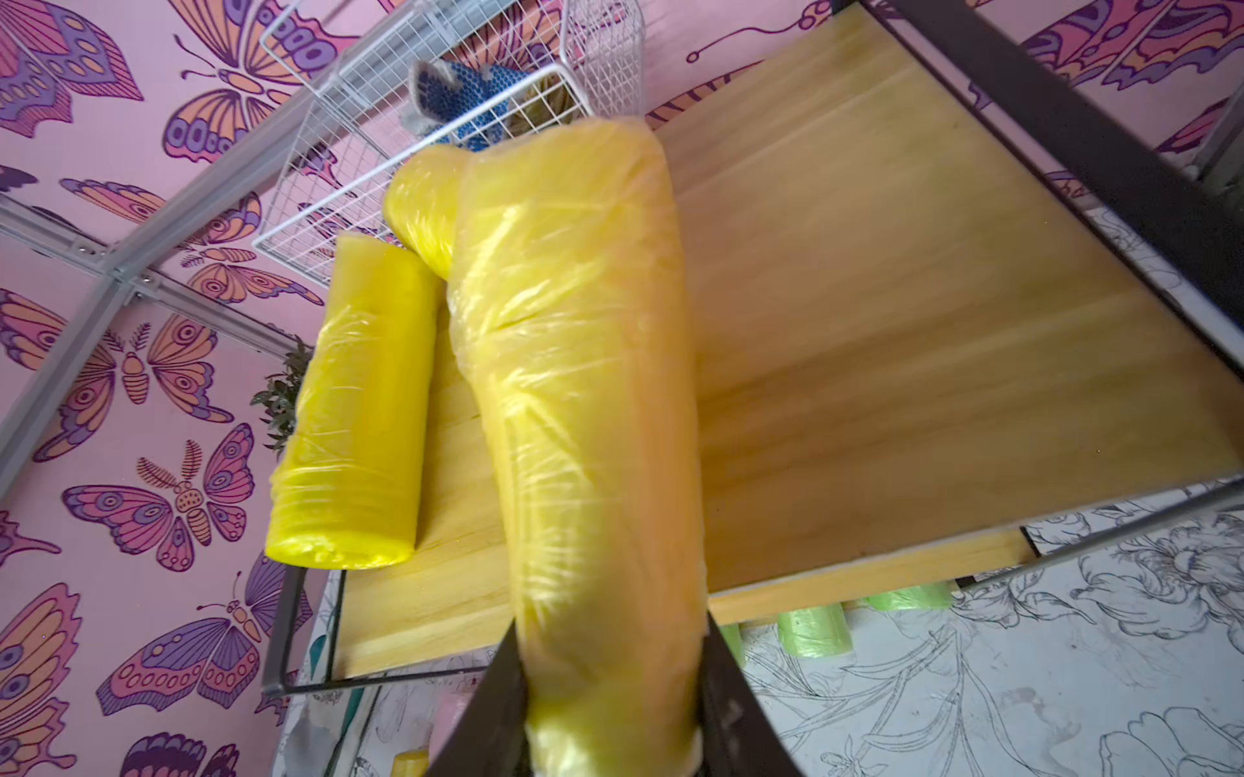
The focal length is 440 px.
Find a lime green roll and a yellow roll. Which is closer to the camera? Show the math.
Lime green roll: at (814, 632), depth ≈ 35.1 cm
Yellow roll: at (352, 465), depth ≈ 16.5 cm
Comparison: 16.5 < 35.1
Closer: yellow roll
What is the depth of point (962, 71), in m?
0.15
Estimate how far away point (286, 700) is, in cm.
72.0
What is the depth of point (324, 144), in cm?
45.6
